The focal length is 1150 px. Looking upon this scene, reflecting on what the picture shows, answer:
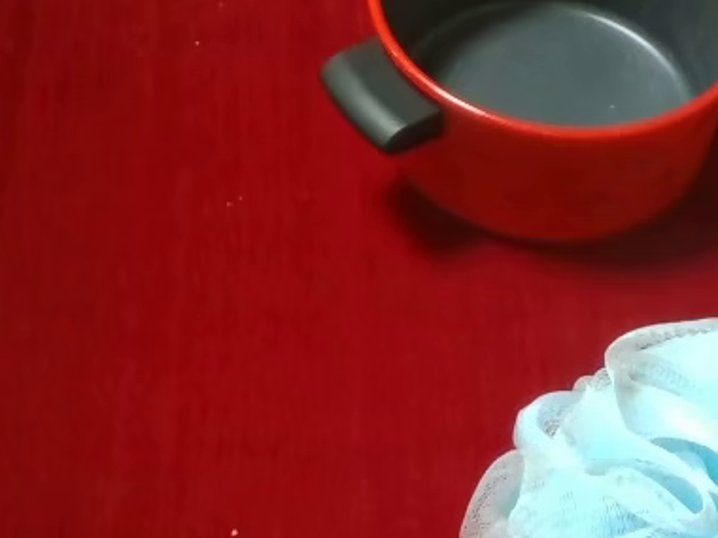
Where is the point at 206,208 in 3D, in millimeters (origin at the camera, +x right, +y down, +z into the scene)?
(-60, -24, 461)

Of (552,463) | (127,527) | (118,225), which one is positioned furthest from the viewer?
(118,225)

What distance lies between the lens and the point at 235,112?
0.491 metres

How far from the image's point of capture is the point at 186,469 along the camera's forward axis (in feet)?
1.302

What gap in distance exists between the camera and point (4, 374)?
1.376ft

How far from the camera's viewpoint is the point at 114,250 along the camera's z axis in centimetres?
45.0

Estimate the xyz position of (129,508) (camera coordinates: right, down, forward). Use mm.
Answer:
(-77, 80, 389)

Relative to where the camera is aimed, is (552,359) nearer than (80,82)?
Yes

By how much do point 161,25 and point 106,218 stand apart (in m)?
0.107

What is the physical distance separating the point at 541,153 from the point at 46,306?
7.50 inches

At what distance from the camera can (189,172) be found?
472mm

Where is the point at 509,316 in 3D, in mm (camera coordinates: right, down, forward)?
(57, 18, 431)

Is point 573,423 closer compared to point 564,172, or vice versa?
point 573,423

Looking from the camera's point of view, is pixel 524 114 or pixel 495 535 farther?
pixel 524 114

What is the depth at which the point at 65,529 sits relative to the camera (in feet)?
1.263

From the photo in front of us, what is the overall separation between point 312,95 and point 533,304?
0.137 meters

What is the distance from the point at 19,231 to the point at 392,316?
148 mm

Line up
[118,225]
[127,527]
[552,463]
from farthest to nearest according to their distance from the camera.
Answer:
1. [118,225]
2. [127,527]
3. [552,463]

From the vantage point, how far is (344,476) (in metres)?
0.394

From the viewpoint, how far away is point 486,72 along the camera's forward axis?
19.65 inches

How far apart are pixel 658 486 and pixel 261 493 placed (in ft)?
0.506

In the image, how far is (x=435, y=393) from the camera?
412mm

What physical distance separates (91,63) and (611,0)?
228mm
